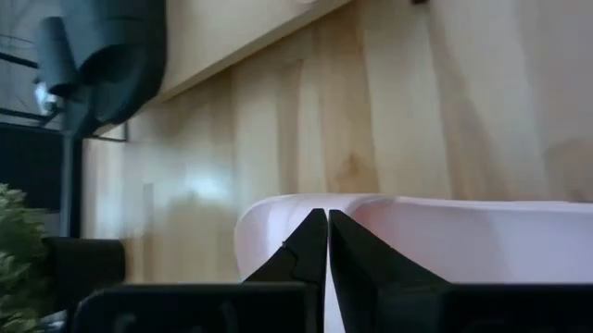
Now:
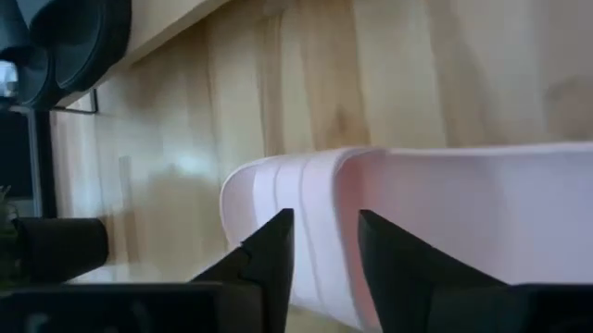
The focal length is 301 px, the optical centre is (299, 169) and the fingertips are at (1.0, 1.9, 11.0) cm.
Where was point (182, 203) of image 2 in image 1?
[199, 230]
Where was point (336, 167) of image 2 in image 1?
[349, 210]
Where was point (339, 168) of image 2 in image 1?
[352, 212]
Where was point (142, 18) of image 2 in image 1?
[176, 63]
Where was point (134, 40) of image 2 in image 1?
[169, 81]
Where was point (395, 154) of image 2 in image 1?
[402, 202]
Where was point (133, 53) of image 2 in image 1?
[166, 92]
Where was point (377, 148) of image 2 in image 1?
[386, 197]
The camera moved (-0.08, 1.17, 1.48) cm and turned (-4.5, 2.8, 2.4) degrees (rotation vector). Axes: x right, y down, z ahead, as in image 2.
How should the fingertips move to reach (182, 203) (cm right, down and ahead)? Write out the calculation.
In image 1: (199, 230)
Lens distortion: small
Without the rotation = (199, 230) rotated by (4.5, -2.8, -2.4) degrees = (186, 211)
Parallax in y = 211 - 203 = 8 px, too small to triangulate
Estimated depth ≈ 29.5 cm
Right of the camera = (x - centre x) * depth / focal length = (182 - 299) * 29.5 / 301 = -11.5 cm
Down from the camera = (y - centre y) * depth / focal length = (203 - 169) * 29.5 / 301 = 3.3 cm
Offset = (right, down, depth) - fingertips = (-11.5, 3.3, 29.5) - (1.0, 1.9, 11.0) = (-12.5, 1.4, 18.5) cm
Would closing now pinch that exact spot? no
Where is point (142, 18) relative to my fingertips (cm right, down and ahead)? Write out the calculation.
In image 1: (176, 63)
Lens distortion: small
Without the rotation = (176, 63) rotated by (4.5, -2.8, -2.4) degrees = (149, 39)
Parallax in y = 39 - 18 = 21 px
Pixels from centre = 39 - 169 = -130 px
Depth = (focal length * move down - pixels from centre * move ahead) / parallax = (301 * 1.17 - (-130) * 1.48) / 21 = (352.17 - (-192.4)) / 21 = 544.57 / 21 = 25.9 cm
Right of the camera ≈ -13.7 cm
Down from the camera ≈ -13.2 cm
Offset = (right, down, depth) - fingertips = (-13.7, -13.2, 25.9) - (1.0, 1.9, 11.0) = (-14.7, -15.1, 14.9) cm
Would closing now pinch that exact spot? no
